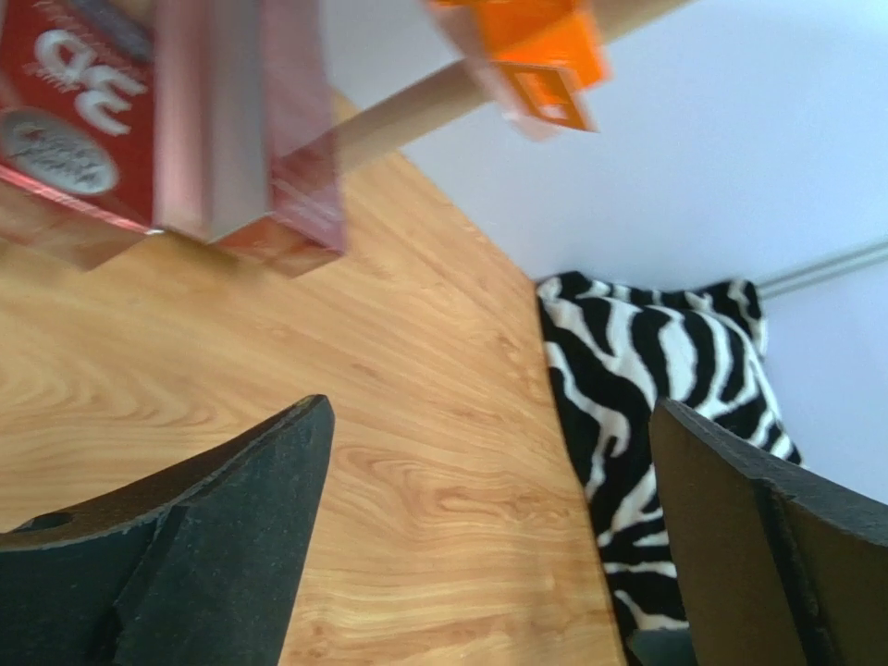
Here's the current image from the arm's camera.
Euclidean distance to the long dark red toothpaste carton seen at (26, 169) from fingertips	0.156 metres
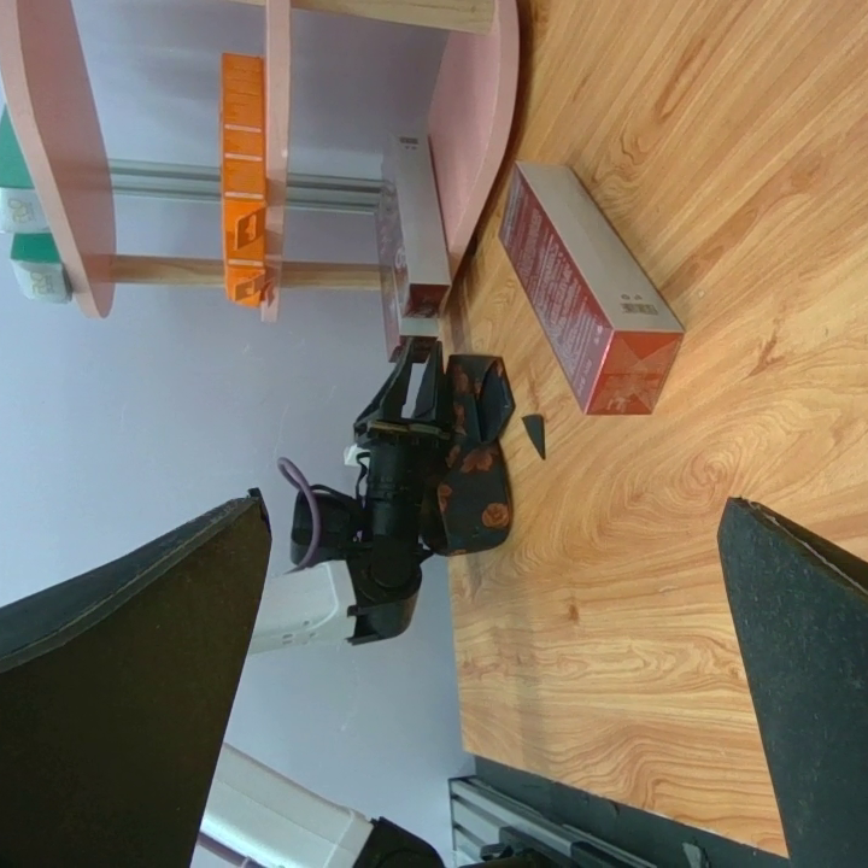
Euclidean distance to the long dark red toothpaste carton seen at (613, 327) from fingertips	0.247 metres
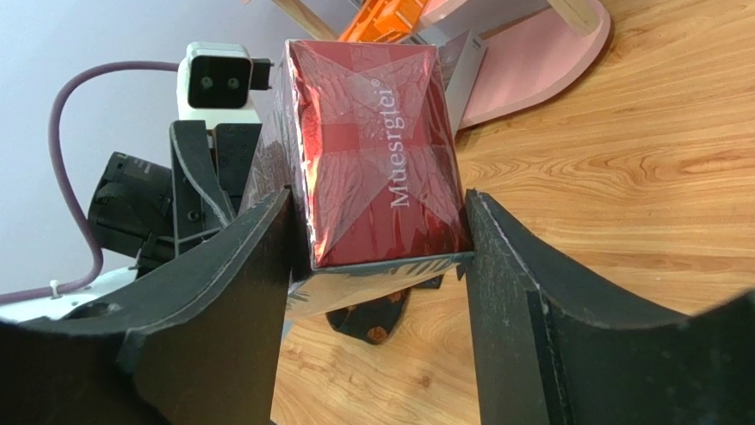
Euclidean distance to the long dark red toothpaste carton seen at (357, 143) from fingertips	0.025 metres
